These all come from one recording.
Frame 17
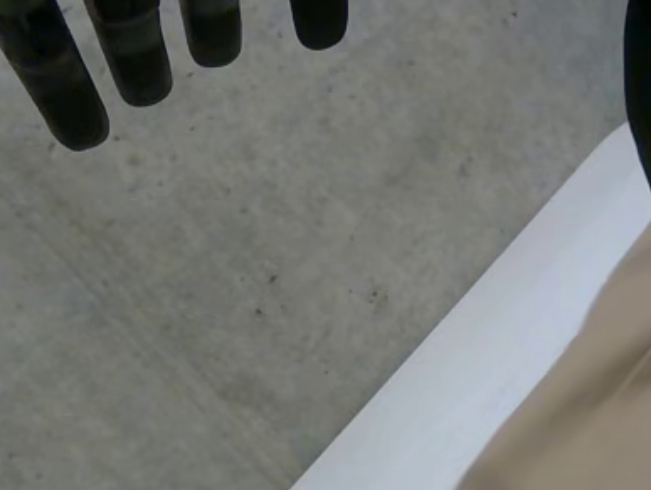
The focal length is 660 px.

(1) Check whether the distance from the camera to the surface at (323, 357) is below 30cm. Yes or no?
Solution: No
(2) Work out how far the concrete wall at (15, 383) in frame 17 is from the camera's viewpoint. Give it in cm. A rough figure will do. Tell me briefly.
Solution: That's 60cm.
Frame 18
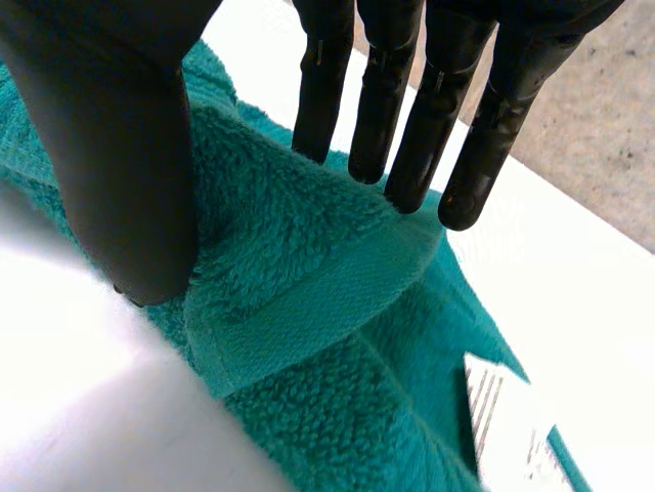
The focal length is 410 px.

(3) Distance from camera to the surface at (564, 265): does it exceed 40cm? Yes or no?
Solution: No
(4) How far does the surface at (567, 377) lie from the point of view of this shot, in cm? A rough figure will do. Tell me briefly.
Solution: About 19cm from the camera.
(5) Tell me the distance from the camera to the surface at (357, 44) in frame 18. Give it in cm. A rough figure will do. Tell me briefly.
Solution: Maybe 70cm.
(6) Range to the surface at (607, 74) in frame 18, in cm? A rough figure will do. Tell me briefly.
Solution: Maybe 49cm.
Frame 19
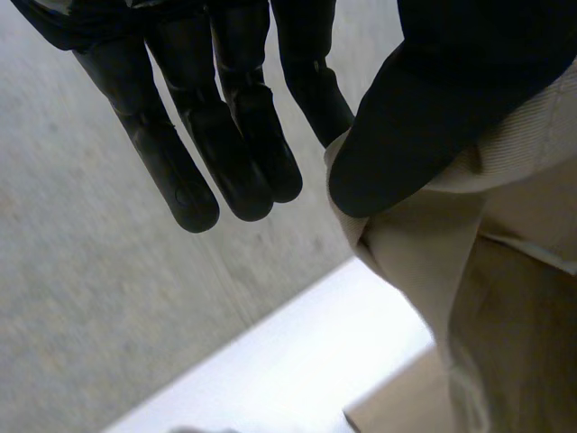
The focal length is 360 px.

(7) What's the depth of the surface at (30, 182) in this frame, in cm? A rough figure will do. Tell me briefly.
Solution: The depth is 57cm.
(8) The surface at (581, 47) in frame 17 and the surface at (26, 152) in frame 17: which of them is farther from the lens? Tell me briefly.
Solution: Looks like the surface at (581, 47) in frame 17.
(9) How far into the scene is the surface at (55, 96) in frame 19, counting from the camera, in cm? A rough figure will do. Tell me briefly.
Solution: It's 59cm away.
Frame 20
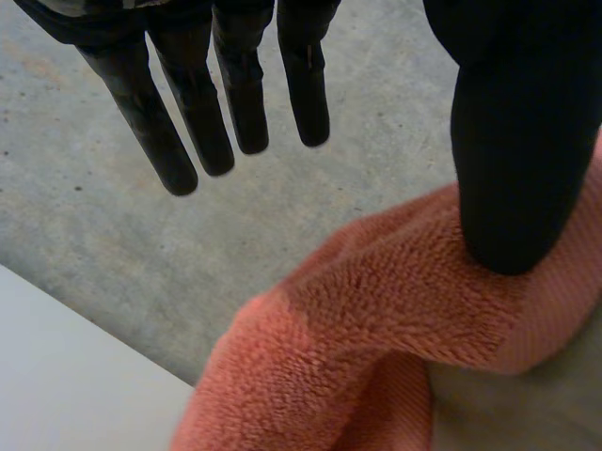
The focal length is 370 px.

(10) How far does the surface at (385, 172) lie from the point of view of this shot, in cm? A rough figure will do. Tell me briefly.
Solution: Looks like 47cm.
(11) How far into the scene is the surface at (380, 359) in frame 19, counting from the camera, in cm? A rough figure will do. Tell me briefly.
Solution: Depth: 42cm.
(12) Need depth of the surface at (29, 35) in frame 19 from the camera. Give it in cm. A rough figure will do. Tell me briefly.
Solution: 58cm from the camera.
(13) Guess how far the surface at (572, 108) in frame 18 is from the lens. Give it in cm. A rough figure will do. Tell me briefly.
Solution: Close to 52cm.
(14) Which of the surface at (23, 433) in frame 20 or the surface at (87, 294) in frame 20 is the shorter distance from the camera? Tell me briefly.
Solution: I'd say the surface at (23, 433) in frame 20.
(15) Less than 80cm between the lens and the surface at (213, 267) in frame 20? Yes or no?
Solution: Yes
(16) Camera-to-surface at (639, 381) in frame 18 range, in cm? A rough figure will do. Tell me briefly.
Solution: Close to 21cm.
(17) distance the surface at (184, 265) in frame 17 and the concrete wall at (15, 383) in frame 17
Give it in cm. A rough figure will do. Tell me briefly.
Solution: About 19cm, straight-line.
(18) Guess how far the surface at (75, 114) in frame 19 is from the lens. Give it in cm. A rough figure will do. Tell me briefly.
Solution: Depth: 60cm.
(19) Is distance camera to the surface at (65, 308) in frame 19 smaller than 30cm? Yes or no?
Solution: No
